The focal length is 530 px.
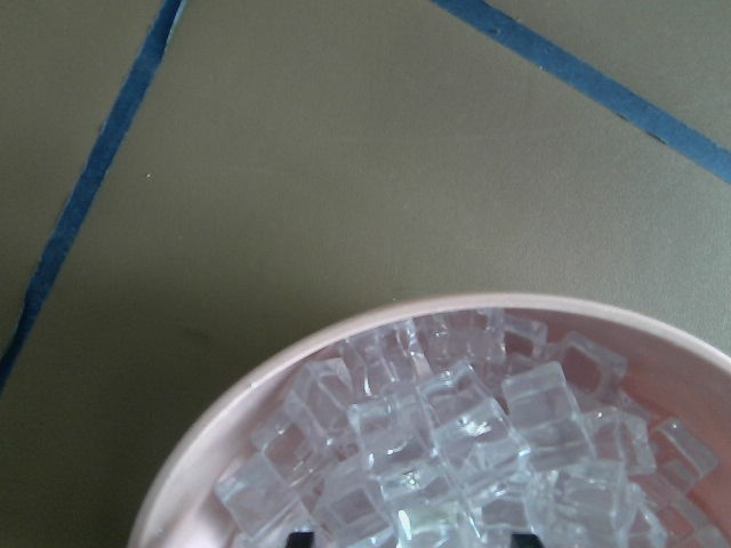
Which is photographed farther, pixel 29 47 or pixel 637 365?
pixel 29 47

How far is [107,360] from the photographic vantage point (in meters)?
0.235

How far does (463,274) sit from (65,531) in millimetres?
222

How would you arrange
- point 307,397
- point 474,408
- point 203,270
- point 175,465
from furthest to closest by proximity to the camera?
point 203,270 > point 307,397 > point 474,408 > point 175,465

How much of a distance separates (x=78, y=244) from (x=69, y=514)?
12.9 centimetres

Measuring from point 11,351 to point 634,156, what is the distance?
0.916 feet

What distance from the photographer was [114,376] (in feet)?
0.773

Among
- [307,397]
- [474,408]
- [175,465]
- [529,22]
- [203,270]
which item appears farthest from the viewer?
[203,270]

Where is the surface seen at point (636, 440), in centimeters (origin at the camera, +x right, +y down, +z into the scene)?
(8.7, 5.4, 16.9)

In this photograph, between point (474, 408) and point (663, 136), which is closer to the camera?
point (474, 408)

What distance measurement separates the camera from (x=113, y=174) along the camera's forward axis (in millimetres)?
221

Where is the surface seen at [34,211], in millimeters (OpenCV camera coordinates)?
(-142, -26, 225)

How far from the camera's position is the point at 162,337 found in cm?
23.2

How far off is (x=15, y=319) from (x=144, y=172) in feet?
0.293

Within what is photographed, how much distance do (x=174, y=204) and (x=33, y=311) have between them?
81 mm

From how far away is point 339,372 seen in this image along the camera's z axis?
176 mm

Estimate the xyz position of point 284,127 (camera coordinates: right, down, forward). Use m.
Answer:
(-0.033, -0.059, 0.215)

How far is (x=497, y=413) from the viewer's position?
0.157 m

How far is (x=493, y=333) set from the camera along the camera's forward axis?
173 millimetres

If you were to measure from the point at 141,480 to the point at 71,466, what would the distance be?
0.033m

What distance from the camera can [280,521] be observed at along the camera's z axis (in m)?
0.183

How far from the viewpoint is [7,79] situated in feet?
0.710
